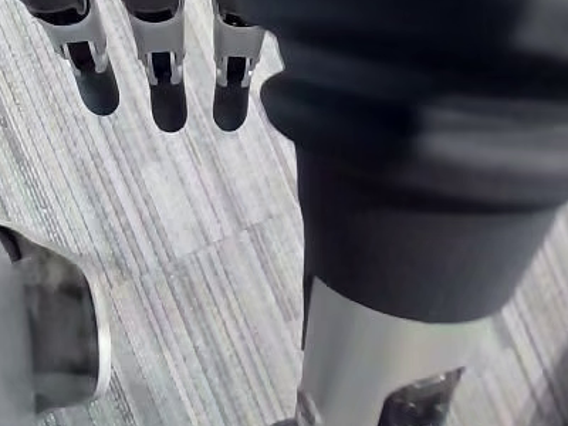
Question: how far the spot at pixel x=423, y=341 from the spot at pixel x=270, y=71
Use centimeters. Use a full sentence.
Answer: The spot at pixel x=270, y=71 lies at a distance from the spot at pixel x=423, y=341 of about 49.1 centimeters.

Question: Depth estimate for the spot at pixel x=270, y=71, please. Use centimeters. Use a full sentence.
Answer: The spot at pixel x=270, y=71 has a depth from the camera of 52.9 centimeters.

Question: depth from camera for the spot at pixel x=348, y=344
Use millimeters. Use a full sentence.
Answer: Relative to the camera, the spot at pixel x=348, y=344 sits at a depth of 87 millimeters.

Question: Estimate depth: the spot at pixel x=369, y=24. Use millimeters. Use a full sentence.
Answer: In camera coordinates, the spot at pixel x=369, y=24 has a depth of 51 millimeters.

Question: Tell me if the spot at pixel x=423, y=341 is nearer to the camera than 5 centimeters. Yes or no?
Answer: No

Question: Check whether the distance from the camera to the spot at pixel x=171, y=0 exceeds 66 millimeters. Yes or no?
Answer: Yes

